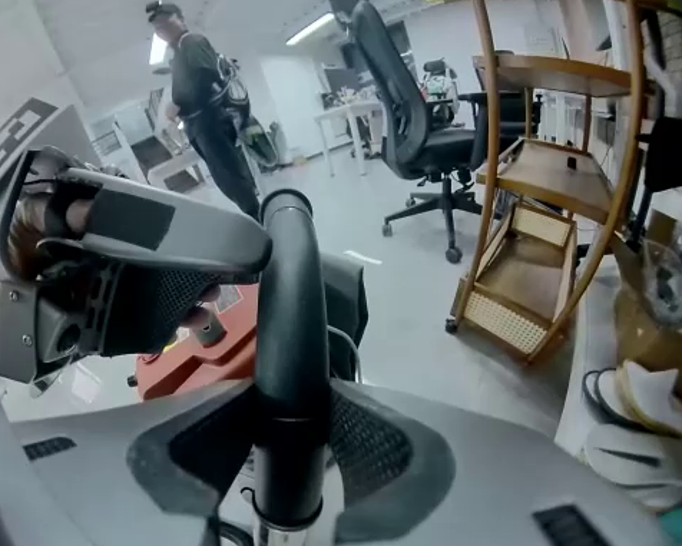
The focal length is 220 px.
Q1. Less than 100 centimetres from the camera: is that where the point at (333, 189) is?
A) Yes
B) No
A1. B) No

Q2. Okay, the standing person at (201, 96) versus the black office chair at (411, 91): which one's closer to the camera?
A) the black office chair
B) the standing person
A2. A) the black office chair

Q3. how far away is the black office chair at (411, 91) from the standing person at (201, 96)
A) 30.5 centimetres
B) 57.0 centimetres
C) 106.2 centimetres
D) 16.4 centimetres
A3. C) 106.2 centimetres

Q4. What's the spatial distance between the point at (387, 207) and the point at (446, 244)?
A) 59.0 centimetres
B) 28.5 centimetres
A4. A) 59.0 centimetres

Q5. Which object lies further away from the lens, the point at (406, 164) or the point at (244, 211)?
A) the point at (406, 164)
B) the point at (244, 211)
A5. B) the point at (244, 211)

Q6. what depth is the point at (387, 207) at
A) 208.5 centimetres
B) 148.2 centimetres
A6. B) 148.2 centimetres

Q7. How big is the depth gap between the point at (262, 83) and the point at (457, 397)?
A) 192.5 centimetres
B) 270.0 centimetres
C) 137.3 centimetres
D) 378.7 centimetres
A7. B) 270.0 centimetres

